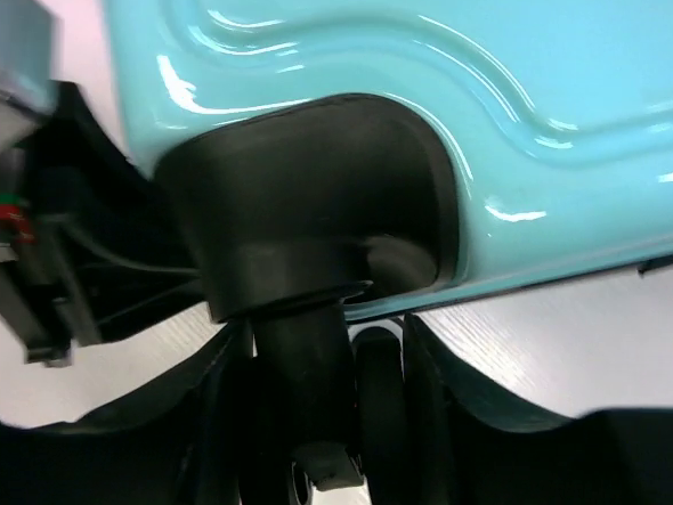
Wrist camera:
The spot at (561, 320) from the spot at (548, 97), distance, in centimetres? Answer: The actual distance between the spot at (561, 320) and the spot at (548, 97) is close to 26.5 centimetres.
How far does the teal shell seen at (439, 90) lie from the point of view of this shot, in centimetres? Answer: The teal shell seen at (439, 90) appears at a camera distance of 10.2 centimetres.
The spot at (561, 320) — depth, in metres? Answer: In camera coordinates, the spot at (561, 320) has a depth of 0.321 metres.
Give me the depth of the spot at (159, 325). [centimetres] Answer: Looking through the camera, the spot at (159, 325) is about 33.5 centimetres away.
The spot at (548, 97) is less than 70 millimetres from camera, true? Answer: no
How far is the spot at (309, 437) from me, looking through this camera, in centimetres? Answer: Looking through the camera, the spot at (309, 437) is about 10.4 centimetres away.
